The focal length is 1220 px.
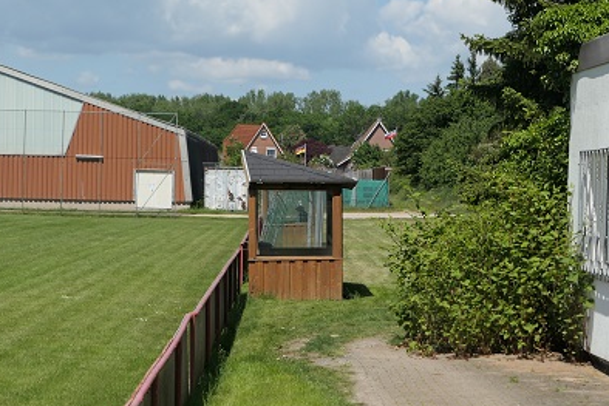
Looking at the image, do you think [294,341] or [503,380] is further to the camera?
[294,341]

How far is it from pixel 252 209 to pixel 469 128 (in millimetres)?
54645

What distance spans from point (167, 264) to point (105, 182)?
106ft

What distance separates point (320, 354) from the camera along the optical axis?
15435mm

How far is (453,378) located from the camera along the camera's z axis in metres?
13.1

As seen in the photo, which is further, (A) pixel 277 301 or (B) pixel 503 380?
(A) pixel 277 301

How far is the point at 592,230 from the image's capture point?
45.1ft

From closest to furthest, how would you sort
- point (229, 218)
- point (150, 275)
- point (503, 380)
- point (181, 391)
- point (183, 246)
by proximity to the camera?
1. point (181, 391)
2. point (503, 380)
3. point (150, 275)
4. point (183, 246)
5. point (229, 218)

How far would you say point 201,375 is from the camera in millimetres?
13071

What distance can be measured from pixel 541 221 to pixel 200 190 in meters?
56.4

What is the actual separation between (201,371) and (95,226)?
3370 centimetres

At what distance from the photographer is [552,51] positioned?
16.9 m

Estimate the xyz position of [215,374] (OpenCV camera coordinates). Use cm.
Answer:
(-100, 194, 1379)

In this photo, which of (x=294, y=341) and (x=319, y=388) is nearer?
(x=319, y=388)

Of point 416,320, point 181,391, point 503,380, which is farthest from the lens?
point 416,320

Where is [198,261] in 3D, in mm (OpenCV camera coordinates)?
(-2682, 1490, 31013)

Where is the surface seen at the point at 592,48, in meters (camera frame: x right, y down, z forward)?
(3.27, -1.75, 13.74)

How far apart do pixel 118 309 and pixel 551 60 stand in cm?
836

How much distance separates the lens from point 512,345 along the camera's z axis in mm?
15015

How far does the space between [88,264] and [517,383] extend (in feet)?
58.7

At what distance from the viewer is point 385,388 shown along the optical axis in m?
12.5

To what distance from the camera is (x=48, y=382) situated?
534 inches

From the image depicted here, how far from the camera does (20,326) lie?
18145mm
